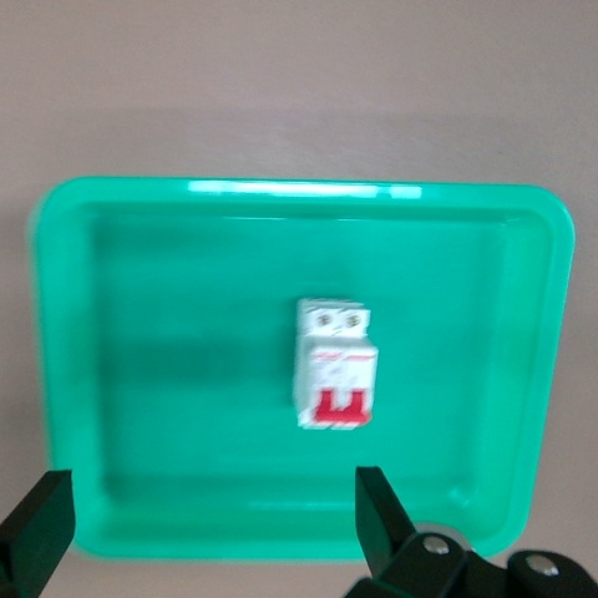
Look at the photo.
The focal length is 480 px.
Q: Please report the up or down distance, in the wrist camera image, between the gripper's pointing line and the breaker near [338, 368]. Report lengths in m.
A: up by 0.008 m
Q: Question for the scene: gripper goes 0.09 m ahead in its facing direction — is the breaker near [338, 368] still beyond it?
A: yep
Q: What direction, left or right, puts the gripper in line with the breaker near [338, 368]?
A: right
